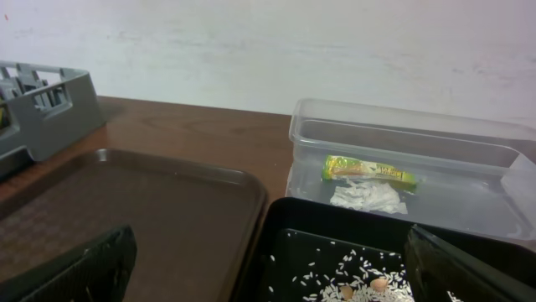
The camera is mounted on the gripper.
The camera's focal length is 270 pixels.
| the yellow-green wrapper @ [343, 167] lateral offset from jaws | Right by 4 in. |
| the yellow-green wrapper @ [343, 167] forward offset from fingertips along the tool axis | 10 in. |
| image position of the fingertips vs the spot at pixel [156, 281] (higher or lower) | Higher. |
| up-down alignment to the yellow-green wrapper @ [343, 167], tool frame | Down by 4 in. |
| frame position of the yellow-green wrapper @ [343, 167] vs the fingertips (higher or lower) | Higher. |
